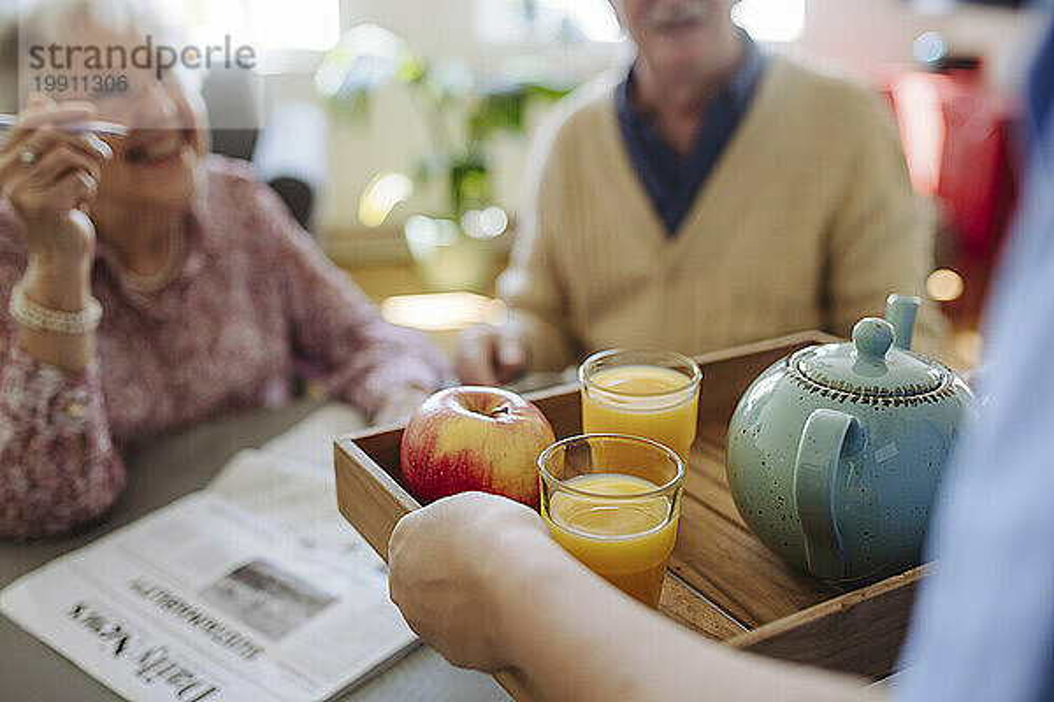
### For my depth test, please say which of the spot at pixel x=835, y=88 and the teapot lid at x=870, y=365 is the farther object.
The spot at pixel x=835, y=88 is deeper.

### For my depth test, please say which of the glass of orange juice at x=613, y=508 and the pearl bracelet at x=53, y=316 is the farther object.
The pearl bracelet is deeper.

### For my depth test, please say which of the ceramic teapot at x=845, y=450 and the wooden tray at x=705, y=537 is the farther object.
The wooden tray is deeper.

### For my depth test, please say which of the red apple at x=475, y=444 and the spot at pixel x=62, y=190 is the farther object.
The spot at pixel x=62, y=190 is deeper.

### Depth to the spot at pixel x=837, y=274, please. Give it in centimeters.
135.1 cm.

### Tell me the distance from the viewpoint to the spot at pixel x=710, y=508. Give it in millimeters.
Looks like 870 mm.

